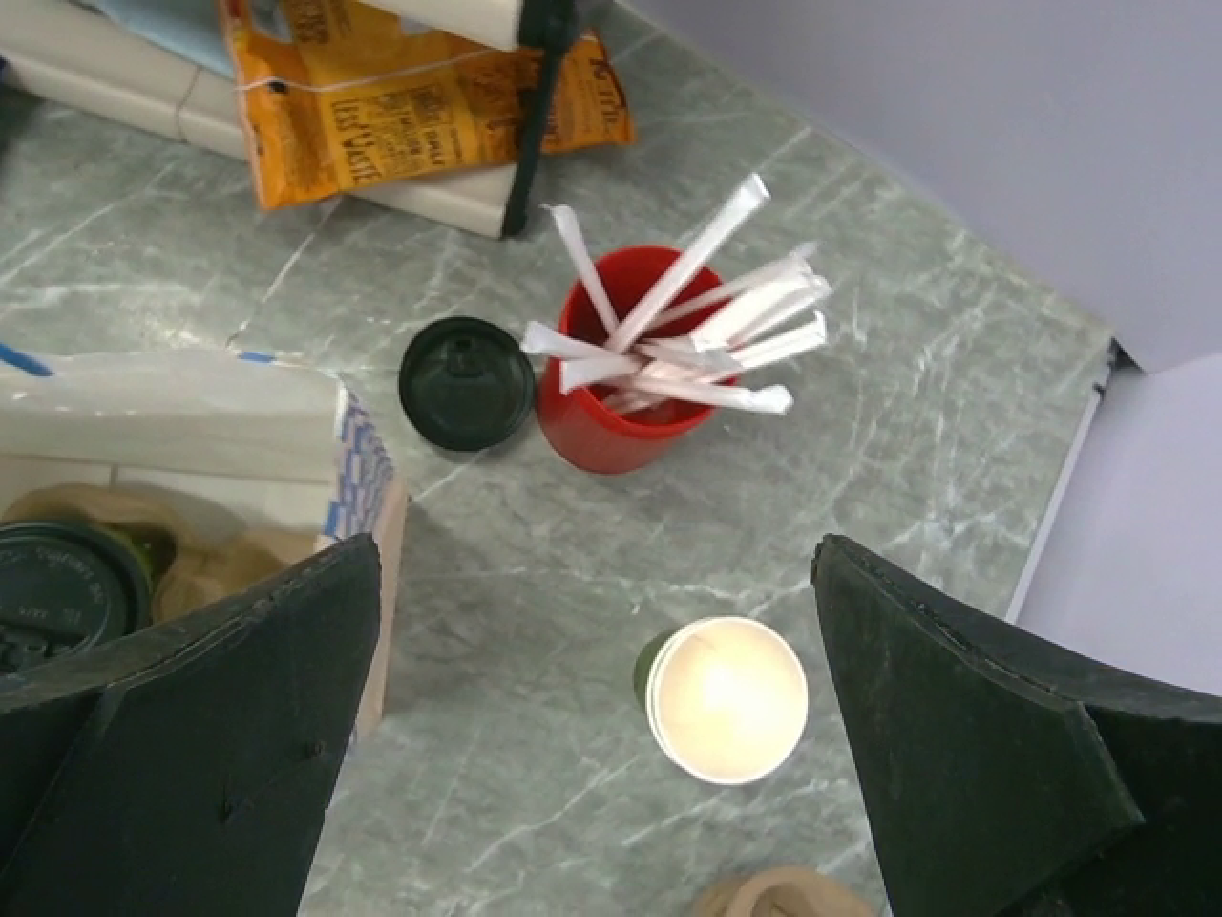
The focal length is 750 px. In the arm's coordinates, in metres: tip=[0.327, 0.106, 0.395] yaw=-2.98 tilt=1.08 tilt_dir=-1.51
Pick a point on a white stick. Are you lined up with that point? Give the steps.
White stick: at (749, 199)
Where the gripper would land if it went straight down: (520, 589)
Error right in the picture: about 0.096 m
Error up in the picture: about 0.185 m
Picture right, in the arm's axes = (cos(yaw), sin(yaw)) = (cos(-2.98), sin(-2.98)) = (-0.987, -0.161)
Picture up, in the arm's axes = (-sin(yaw), cos(yaw)) = (0.161, -0.987)
Move = error right * picture right + error up * picture up = 0.096 * (-0.987, -0.161) + 0.185 * (0.161, -0.987) = (-0.065, -0.198) m
Goal = tip + move = (0.327, 0.106) + (-0.065, -0.198) = (0.262, -0.092) m
Length of the move = sqrt((-0.065)^2 + (-0.198)^2) = 0.208 m
Lined up (within 0.02 m)? 0.208 >= 0.02, so no
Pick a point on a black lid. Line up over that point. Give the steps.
Black lid: at (464, 377)
Where the gripper would land if it went straight down: (520, 589)
Error right in the picture: about -0.044 m
Error up in the picture: about 0.145 m
Picture right, in the arm's axes = (cos(yaw), sin(yaw)) = (cos(-2.98), sin(-2.98)) = (-0.987, -0.161)
Picture up, in the arm's axes = (-sin(yaw), cos(yaw)) = (0.161, -0.987)
Move = error right * picture right + error up * picture up = -0.044 * (-0.987, -0.161) + 0.145 * (0.161, -0.987) = (0.067, -0.136) m
Goal = tip + move = (0.327, 0.106) + (0.067, -0.136) = (0.394, -0.030) m
Length of the move = sqrt(0.067^2 + (-0.136)^2) = 0.152 m
Already lined up (within 0.02 m)? 0.152 >= 0.02, so no
